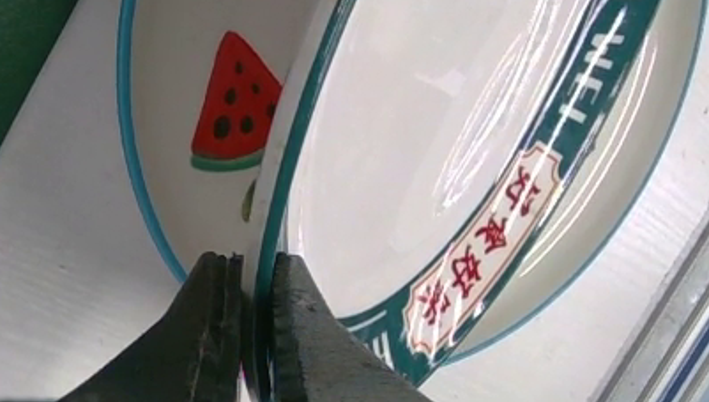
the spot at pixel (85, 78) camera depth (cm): 18.3
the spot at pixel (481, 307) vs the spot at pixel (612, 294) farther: spot at pixel (612, 294)
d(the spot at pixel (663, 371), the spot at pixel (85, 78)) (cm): 31.8
